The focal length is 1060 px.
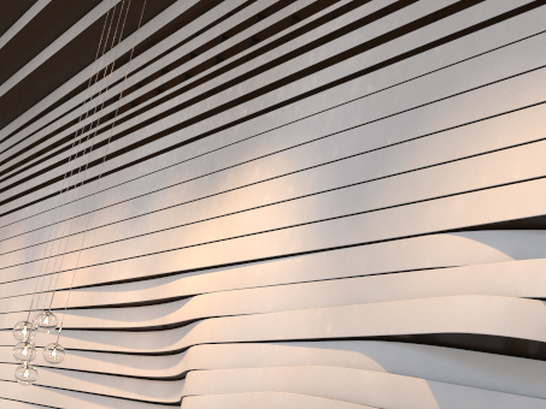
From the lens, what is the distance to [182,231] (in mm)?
7892

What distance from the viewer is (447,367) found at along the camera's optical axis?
4.85 meters

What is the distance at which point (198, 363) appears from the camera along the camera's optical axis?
6.94 m

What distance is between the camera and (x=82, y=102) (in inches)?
465

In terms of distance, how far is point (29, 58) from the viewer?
1258 centimetres

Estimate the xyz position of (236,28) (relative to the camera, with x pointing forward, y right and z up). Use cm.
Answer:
(854, -27, 131)

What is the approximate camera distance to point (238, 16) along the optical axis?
8.51 metres

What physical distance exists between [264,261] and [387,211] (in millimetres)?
1287

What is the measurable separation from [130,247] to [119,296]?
1.35 ft

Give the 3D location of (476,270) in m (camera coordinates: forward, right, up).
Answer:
(4.76, 0.91, -0.29)

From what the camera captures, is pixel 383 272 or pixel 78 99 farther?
pixel 78 99

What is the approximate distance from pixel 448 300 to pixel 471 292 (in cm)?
13

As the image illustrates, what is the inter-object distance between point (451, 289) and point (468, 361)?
13.5 inches

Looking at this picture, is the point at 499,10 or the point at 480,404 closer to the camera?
the point at 480,404

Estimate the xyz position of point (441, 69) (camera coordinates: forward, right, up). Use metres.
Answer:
(5.63, 0.87, 0.68)

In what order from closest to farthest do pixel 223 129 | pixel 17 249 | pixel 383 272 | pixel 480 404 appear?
pixel 480 404, pixel 383 272, pixel 223 129, pixel 17 249

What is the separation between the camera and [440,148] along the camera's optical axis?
17.5ft

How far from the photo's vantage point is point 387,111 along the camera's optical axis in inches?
233

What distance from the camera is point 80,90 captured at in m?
12.0

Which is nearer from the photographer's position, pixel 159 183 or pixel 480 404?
pixel 480 404

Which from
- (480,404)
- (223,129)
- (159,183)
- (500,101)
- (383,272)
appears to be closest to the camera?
(480,404)

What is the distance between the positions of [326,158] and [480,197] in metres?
1.58

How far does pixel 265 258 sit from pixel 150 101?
3.31 metres
